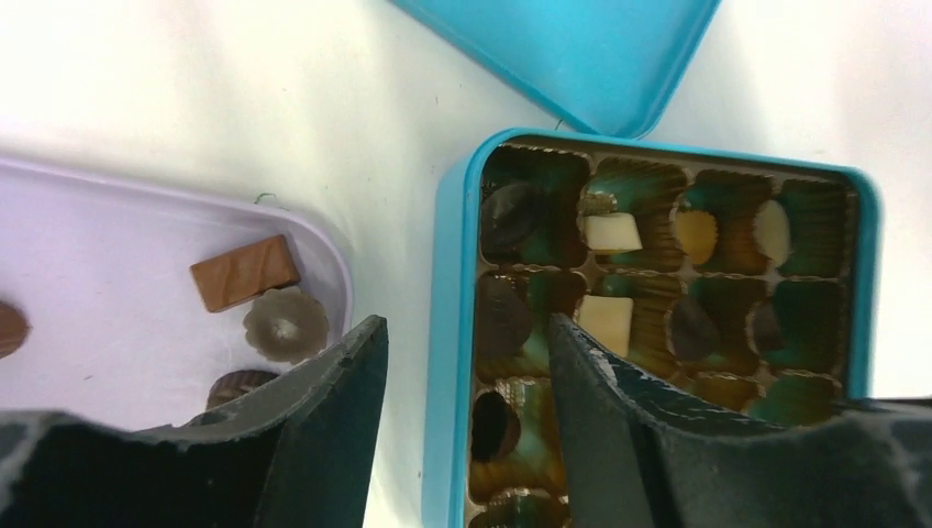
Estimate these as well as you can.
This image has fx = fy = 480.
**For the lilac tray at 121,360, the stationary target, which direction must the cream-white chocolate block at 610,230 be moved horizontally in the image?
a: right
b: left**
b

**Taking the cream-white chocolate block at 610,230 as the fixed target, in which direction, right or left, must the mid-brown bar travel within the frame?
a: left
b: right**
b

**On screen, must the cream-white chocolate block at 610,230 move down or up to reach the lilac tray at 121,360?
a: down
b: up**
a

**Direction in the image for moving the mid-brown bar to the lilac tray at 121,360? Choose up or down.
a: up
b: down**
b

**Would the gripper, opening to 40mm, be too small for the mid-brown bar?
a: No
b: Yes**
a

